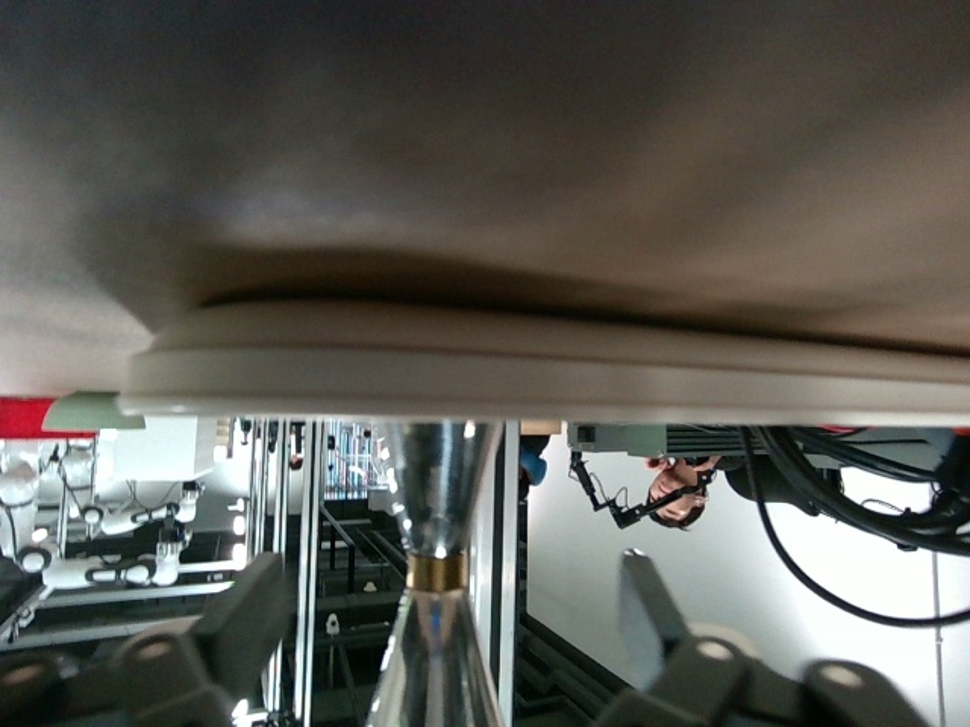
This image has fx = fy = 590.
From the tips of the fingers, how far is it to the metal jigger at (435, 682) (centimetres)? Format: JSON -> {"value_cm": 2.9}
